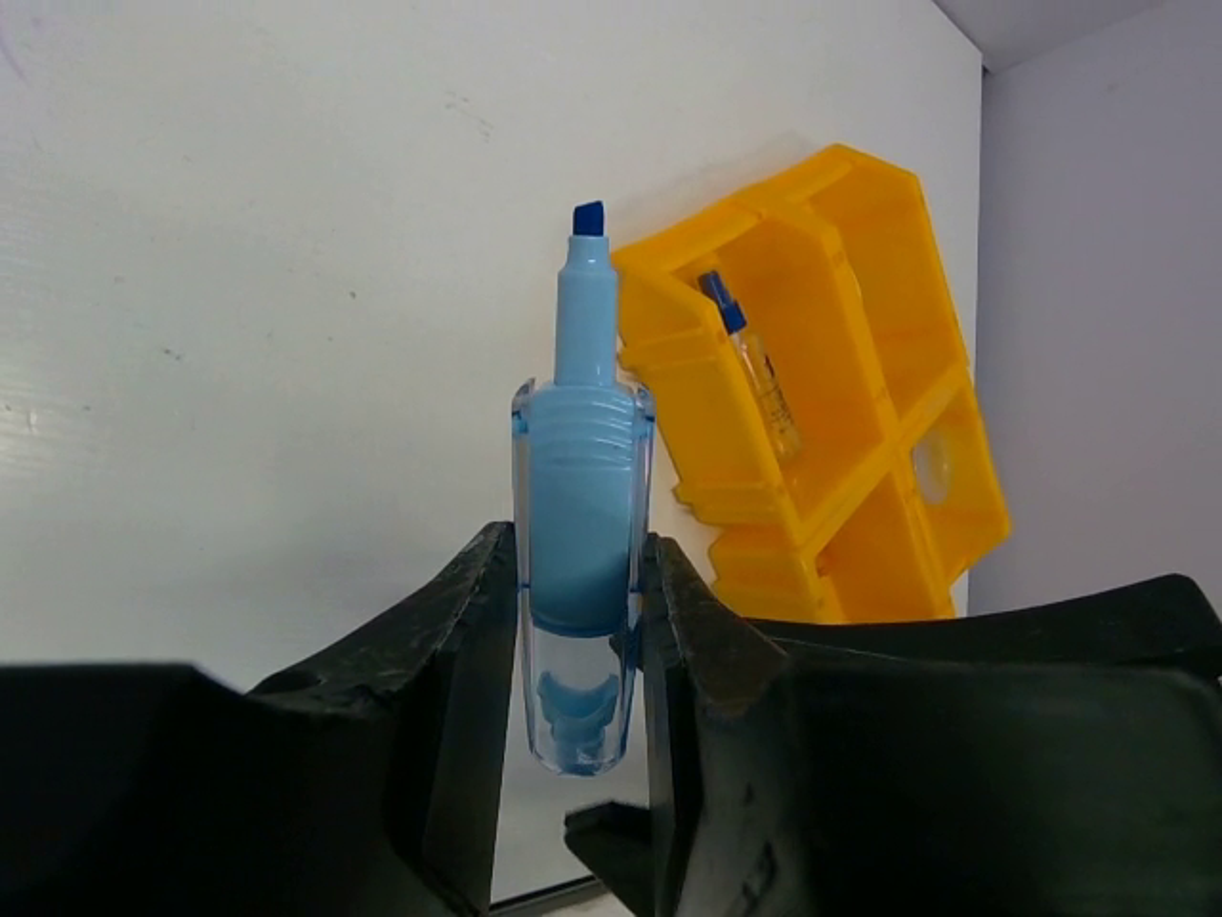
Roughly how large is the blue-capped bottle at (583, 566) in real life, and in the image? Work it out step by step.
Physical size ≈ 11.3 cm
Opposite edges: (583, 205), (583, 774)
Size in pixels = 774 - 205 = 569 px
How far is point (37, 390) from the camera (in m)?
0.255
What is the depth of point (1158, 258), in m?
0.650
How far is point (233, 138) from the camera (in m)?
0.297
